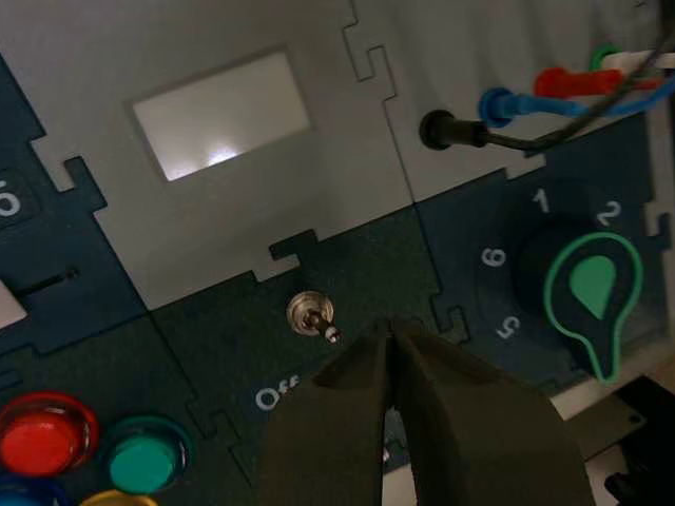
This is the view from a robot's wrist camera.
Range to point (261, 293)?
=> roughly 16.3 cm
What's the distance to point (527, 123) from the camera position?
=> roughly 16.3 cm
Could you estimate how far point (116, 50) is from the camera?
=> roughly 13.5 cm
how far away is point (243, 319) from the camera in this shot
=> roughly 16.4 cm
